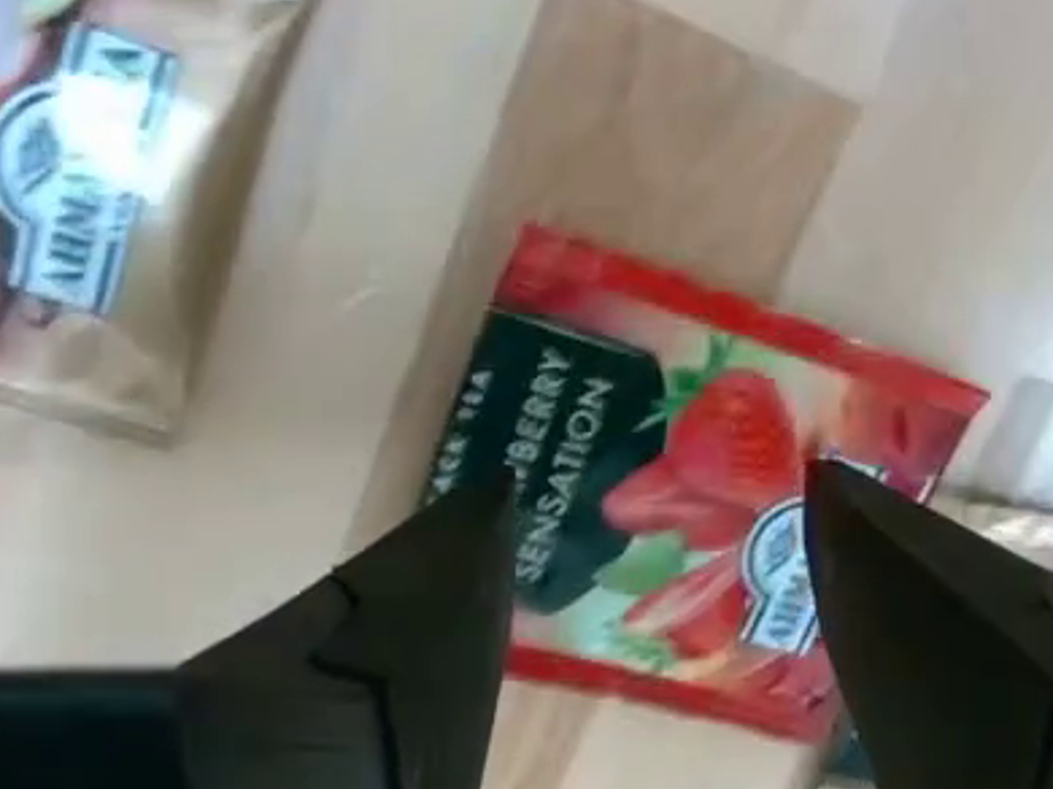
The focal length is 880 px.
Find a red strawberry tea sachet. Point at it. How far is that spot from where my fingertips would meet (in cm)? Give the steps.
Where the fingertips would meet: pixel (667, 507), depth ≈ 11.0 cm
Red strawberry tea sachet: pixel (654, 398), depth ≈ 12.2 cm
Ahead = object depth − fingertip depth = 12.2 − 11.0 = 1.2 cm
Right of the fingertips ≈ -0.1 cm
Down from the fingertips ≈ -1.3 cm
Total distance = √(ahead² + right² + down²) = √(1.2² + (-0.1)² + (-1.3)²) = 1.8 cm
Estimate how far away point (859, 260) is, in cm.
12.4
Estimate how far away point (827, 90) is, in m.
0.116
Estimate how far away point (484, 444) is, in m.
0.121
